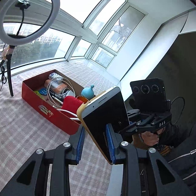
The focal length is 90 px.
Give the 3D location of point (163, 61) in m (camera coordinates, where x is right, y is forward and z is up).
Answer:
(0.639, 0.682, 0.360)

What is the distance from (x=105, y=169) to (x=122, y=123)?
28.9 centimetres

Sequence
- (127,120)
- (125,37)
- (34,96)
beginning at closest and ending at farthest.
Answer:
(127,120)
(34,96)
(125,37)

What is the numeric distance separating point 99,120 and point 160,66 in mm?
916

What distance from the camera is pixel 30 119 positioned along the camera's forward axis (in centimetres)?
28.4

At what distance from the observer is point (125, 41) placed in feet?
4.64

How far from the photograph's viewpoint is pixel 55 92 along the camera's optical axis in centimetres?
45.6

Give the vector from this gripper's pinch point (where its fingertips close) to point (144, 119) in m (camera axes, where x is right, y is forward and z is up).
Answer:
(0.114, 0.067, -0.009)

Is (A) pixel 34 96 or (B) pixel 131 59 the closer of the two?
(A) pixel 34 96

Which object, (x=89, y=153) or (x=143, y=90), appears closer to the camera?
(x=143, y=90)

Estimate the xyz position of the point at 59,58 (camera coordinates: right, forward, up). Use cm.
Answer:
(-40.5, 86.8, 42.2)

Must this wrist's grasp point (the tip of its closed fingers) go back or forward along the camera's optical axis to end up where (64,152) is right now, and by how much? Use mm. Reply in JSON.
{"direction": "back", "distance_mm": 64}

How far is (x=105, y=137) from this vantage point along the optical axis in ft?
0.42

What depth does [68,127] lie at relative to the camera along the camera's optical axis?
1.046ft

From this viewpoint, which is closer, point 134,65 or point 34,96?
point 34,96

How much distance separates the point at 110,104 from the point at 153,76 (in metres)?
0.86

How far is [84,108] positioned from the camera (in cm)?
10.8

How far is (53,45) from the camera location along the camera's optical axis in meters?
0.63

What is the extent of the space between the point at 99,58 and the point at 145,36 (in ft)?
3.26

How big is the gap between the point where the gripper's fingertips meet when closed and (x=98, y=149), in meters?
0.30

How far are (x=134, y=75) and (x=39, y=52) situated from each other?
111.4 cm

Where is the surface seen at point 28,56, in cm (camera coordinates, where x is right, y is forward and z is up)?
(-46.5, 44.8, 29.1)

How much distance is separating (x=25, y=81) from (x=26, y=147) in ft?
0.85

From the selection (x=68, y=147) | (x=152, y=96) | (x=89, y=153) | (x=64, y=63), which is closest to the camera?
(x=68, y=147)

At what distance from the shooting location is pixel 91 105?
0.11 meters

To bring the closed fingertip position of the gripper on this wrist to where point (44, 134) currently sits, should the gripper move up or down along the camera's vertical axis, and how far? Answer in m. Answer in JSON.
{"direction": "down", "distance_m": 0.092}

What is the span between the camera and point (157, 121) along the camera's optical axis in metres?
0.14
